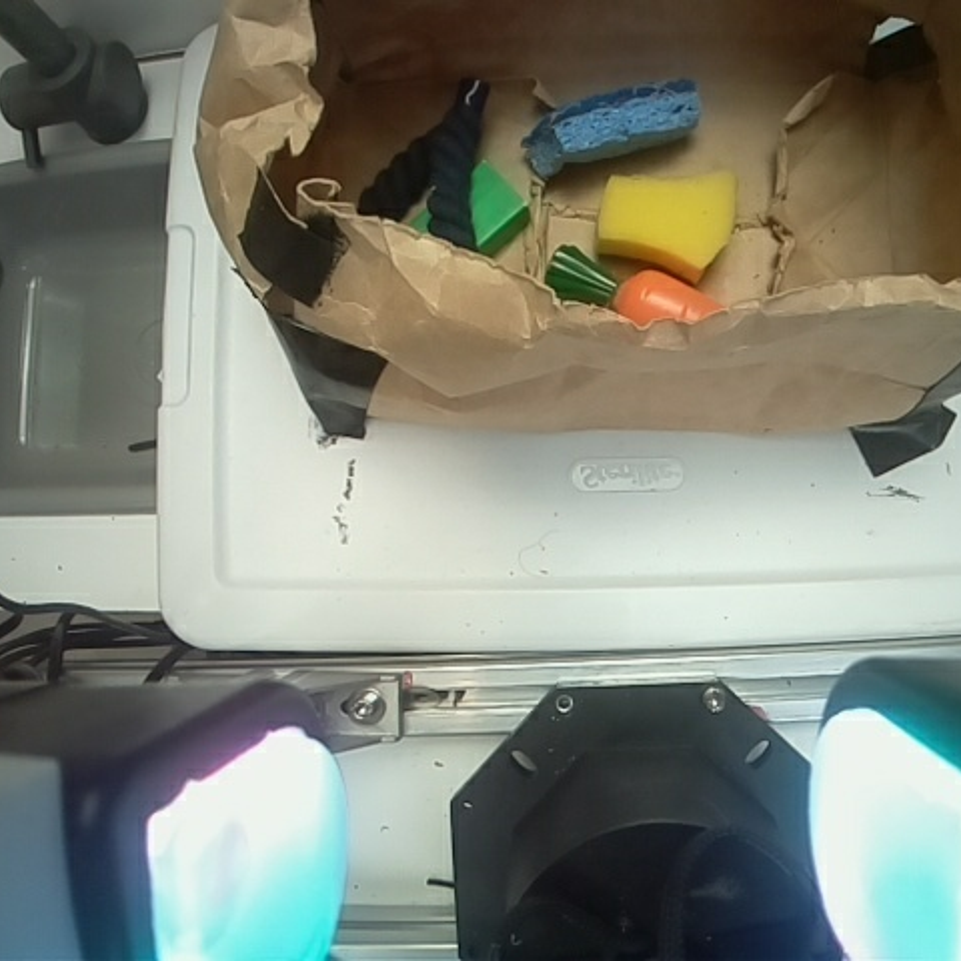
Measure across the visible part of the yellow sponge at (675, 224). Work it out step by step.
Real size ≈ 5.3 cm
Endpoints: (599, 220), (730, 228)
Size in pixels = √((730 - 599)² + (228 - 220)²) = 131 px
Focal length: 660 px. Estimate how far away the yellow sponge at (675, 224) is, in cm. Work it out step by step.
Distance = focal length × real size / size in pixels = 660 × 5.3 / 131 = 26.7 cm
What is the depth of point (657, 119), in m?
0.265
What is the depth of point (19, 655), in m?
0.304
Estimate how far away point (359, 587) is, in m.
0.281
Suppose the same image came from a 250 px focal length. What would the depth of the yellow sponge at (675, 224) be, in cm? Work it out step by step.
Distance = focal length × real size / size in pixels = 250 × 5.3 / 131 = 10.1 cm
